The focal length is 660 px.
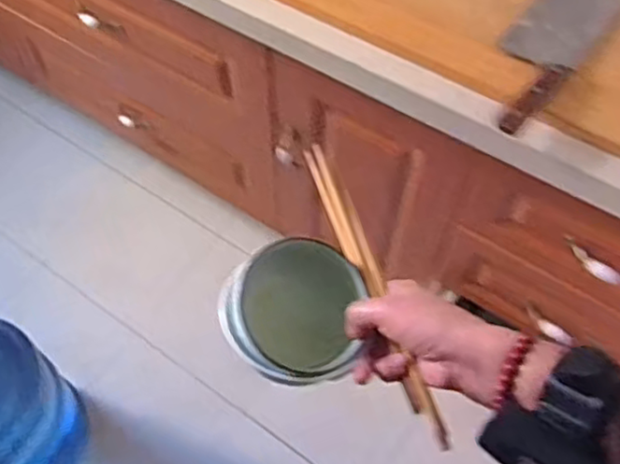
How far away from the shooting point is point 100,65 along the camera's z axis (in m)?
1.304

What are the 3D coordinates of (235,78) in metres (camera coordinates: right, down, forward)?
(-0.123, -0.251, 1.057)

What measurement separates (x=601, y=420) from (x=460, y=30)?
0.559m

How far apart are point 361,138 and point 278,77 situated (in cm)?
15.5

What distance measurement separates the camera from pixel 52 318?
1.442m

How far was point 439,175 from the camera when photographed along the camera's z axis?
0.953 meters

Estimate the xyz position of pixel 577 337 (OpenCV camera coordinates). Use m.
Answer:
(0.386, 0.150, 1.025)

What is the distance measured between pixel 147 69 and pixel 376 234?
1.734 ft

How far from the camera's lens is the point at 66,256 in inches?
59.76

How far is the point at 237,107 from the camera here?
110.6 centimetres

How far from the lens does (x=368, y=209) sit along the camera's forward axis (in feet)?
3.645

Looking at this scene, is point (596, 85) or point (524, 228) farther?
point (524, 228)

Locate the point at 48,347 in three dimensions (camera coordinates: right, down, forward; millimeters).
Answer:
(-557, 243, 1395)

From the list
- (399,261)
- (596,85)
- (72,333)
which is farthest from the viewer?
(72,333)

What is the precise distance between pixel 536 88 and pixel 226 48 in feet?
1.550

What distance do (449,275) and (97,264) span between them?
81.2 centimetres

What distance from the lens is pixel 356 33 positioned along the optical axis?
0.833m

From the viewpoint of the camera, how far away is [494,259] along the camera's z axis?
102.2 cm

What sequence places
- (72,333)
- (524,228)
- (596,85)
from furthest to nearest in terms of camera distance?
(72,333) → (524,228) → (596,85)

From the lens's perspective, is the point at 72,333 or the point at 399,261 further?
the point at 72,333

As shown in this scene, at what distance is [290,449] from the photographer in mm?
1326

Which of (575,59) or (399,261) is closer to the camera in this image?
(575,59)
